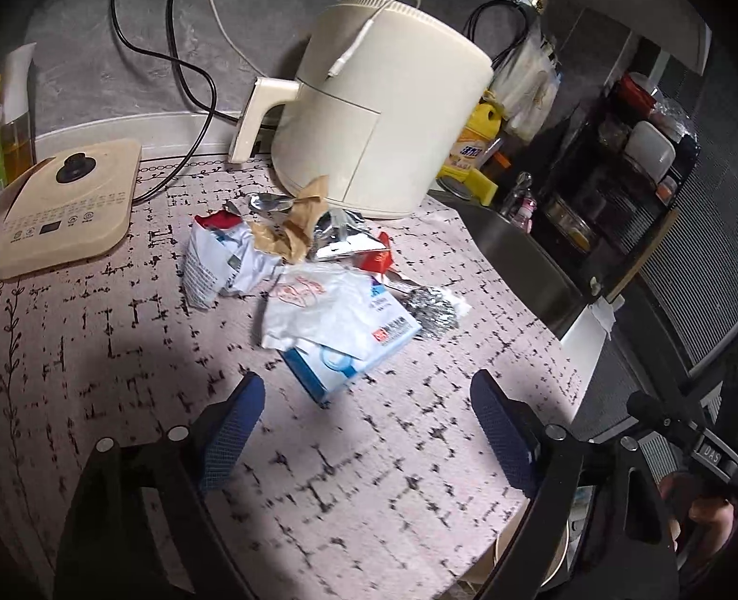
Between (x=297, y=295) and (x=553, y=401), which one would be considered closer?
(x=297, y=295)

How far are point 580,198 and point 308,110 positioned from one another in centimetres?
88.6

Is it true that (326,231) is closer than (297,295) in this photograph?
No

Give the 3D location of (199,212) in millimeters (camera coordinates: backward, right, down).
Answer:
(-253, -174, -89)

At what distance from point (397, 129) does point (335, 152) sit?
6.8 centimetres

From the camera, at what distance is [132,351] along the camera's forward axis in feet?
0.478

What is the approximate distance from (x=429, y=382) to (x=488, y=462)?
89 mm

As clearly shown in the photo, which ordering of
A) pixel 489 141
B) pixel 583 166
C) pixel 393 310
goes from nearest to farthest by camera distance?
pixel 393 310
pixel 489 141
pixel 583 166

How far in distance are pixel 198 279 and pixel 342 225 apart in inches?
5.43

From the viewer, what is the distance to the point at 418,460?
182 mm

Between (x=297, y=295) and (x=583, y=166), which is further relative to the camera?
(x=583, y=166)

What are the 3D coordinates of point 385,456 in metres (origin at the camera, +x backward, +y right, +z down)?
(-0.176, 0.011, 0.106)

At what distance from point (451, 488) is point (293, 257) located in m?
0.224

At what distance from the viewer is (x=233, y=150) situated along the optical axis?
287mm

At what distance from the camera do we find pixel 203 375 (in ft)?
0.532

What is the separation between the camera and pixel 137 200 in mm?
217

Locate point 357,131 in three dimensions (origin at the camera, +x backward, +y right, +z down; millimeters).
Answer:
(-253, -11, -166)

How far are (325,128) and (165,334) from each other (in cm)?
23.7

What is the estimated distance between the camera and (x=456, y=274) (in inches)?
14.24

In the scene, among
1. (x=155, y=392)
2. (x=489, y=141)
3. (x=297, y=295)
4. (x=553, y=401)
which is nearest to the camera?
(x=155, y=392)

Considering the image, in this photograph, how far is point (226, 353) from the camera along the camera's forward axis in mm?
179

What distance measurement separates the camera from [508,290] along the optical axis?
1.322ft

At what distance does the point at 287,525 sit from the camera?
12.3 centimetres
